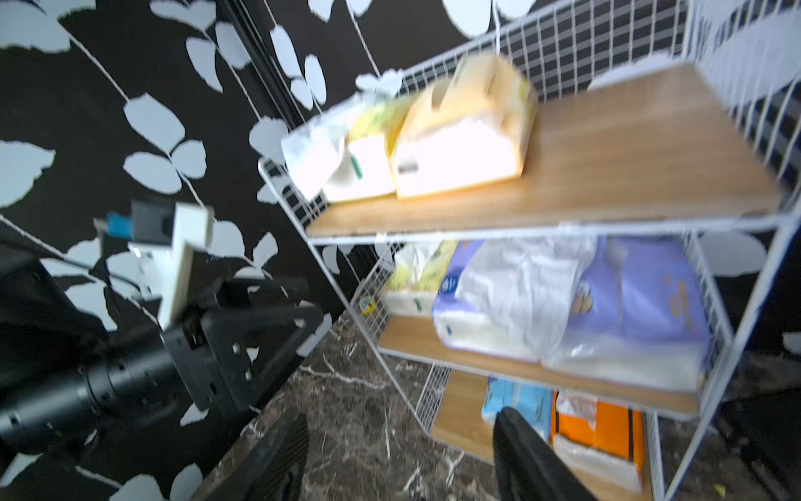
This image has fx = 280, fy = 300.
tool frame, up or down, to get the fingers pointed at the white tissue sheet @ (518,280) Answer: down
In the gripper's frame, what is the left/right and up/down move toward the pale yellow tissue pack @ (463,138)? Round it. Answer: right by 2 inches, then up by 3 inches
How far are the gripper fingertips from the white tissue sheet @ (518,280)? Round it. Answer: ~7 inches
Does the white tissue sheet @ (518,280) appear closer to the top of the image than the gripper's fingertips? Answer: yes
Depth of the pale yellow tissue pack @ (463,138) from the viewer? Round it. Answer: ~7 inches
